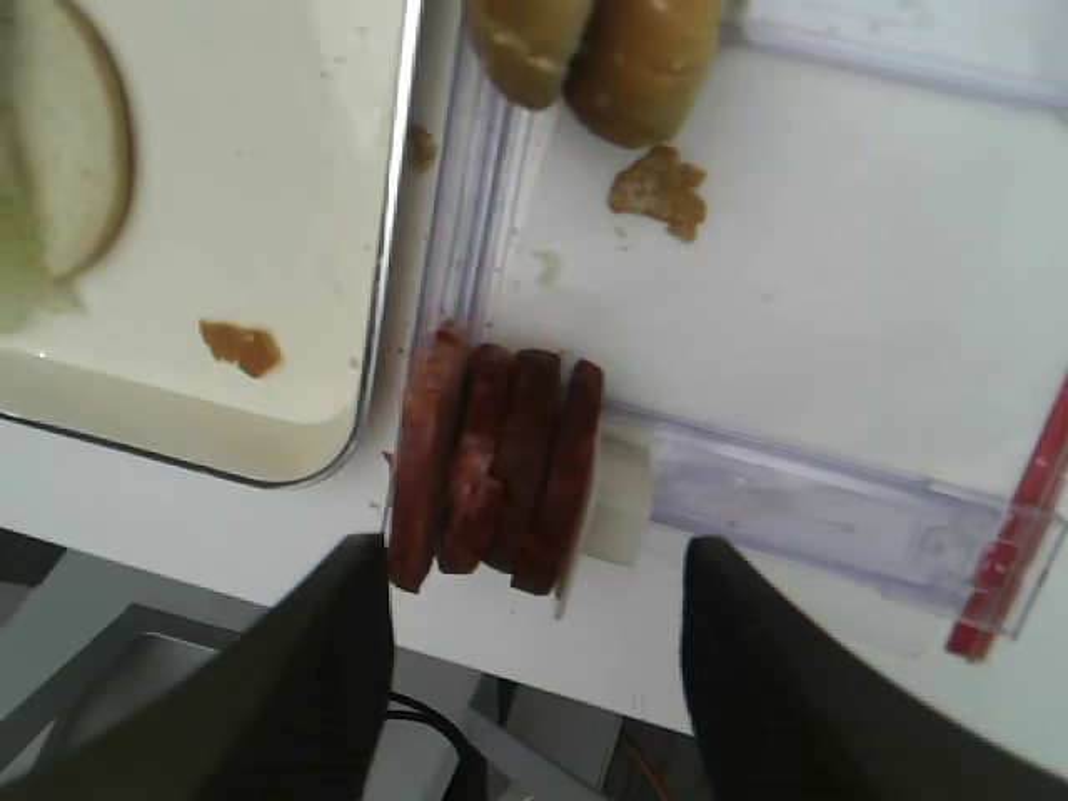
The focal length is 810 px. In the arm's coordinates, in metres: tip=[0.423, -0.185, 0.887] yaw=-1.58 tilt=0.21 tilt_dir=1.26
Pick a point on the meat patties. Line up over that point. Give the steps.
Meat patties: at (496, 484)
Spot straight below the gripper: (602, 415)
Offset right in the picture ≈ -0.022 m
Offset up in the picture ≈ -0.013 m
Picture right, in the arm's axes = (cos(yaw), sin(yaw)) = (cos(-1.58), sin(-1.58)) = (-0.009, -1.000)
Picture up, in the arm's axes = (-sin(yaw), cos(yaw)) = (1.000, -0.009)
Move = offset right × picture right + offset up × picture up = -0.022 × (-0.009, -1.000) + (-0.013) × (1.000, -0.009) = (-0.013, 0.022) m
Goal = tip + move = (0.423, -0.185) + (-0.013, 0.022) = (0.410, -0.163) m
Length of the move = √((-0.013)² + 0.022²) = 0.026 m
Already lined up (within 0.02 m)? 0.026 ≥ 0.02, so no
